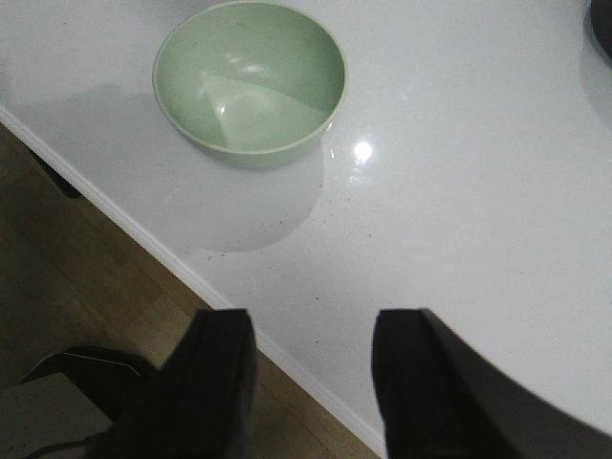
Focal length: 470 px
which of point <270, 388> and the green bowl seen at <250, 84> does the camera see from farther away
point <270, 388>
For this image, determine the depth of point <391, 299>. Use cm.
32.7
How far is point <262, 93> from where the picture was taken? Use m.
0.378
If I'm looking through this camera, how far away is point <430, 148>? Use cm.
38.0
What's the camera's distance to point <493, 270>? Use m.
0.340
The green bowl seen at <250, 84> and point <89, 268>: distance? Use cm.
88.9
